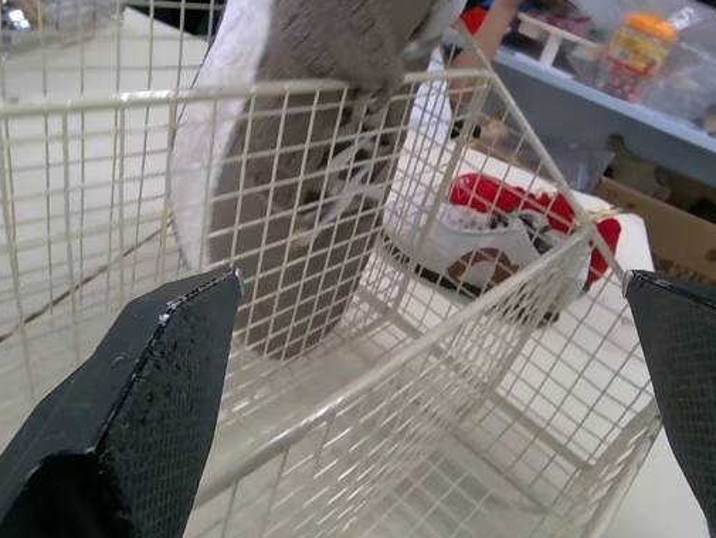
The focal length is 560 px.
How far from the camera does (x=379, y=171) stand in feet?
0.819

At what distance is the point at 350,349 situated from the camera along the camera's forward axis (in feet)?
1.142

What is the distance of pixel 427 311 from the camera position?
400mm

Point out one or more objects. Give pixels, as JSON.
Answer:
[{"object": "mesh", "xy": [396, 376]}, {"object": "shoe", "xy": [312, 119]}]

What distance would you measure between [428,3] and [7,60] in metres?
0.496

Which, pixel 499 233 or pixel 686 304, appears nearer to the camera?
pixel 686 304

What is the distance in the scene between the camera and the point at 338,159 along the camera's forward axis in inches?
8.72

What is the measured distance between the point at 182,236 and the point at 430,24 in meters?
0.121

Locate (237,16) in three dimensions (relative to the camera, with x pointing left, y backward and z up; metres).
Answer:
(0.041, -0.190, 0.087)

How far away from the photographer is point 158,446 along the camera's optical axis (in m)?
0.069

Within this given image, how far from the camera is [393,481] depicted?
28.3 cm

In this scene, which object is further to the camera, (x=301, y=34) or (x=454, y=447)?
(x=454, y=447)

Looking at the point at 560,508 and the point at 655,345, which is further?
the point at 560,508

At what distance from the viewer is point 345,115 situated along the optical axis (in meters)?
0.208

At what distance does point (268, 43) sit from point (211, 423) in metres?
0.140

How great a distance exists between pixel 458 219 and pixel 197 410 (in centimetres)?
36.3

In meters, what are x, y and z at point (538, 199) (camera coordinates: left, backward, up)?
(-0.156, -0.478, 0.060)

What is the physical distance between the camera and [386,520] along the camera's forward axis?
10.42 inches
